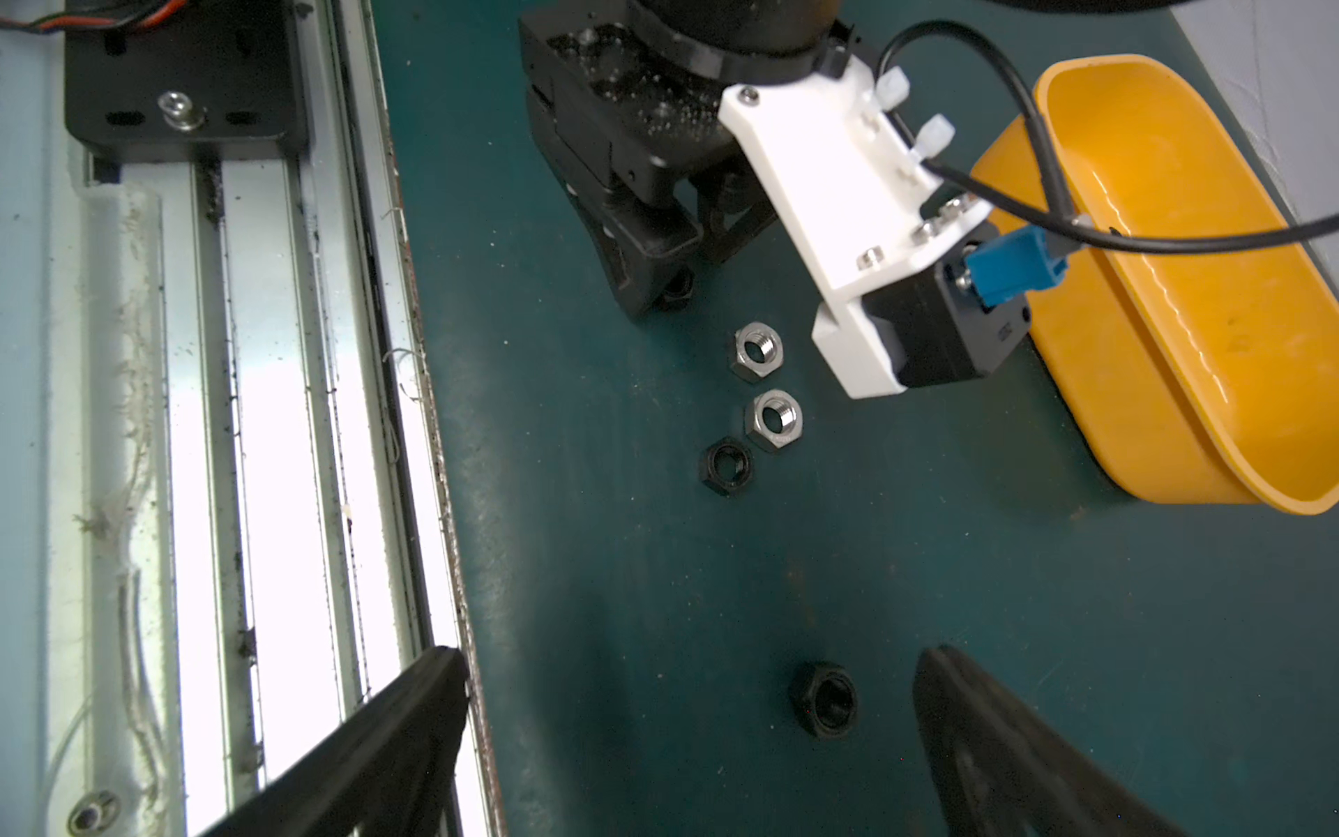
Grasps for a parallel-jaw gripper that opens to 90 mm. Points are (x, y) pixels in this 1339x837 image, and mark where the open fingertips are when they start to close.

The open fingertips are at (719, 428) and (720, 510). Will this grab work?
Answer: Yes

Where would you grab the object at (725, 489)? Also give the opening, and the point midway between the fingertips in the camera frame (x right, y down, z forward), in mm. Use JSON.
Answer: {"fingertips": [[699, 423], [746, 517]], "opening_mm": 44, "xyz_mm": [17, 25, 212]}

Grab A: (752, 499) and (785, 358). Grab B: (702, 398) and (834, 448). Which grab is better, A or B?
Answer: B

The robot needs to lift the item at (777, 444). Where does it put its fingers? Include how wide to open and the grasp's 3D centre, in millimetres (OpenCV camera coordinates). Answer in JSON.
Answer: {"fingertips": [[736, 397], [805, 439]], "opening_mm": 39, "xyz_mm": [42, 4, 226]}

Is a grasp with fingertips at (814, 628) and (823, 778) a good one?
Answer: Yes

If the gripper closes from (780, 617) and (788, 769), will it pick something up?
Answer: No

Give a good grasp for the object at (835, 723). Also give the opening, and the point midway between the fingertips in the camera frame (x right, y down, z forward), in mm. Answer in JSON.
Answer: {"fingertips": [[759, 663], [884, 732]], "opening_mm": 62, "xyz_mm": [58, 112, 196]}

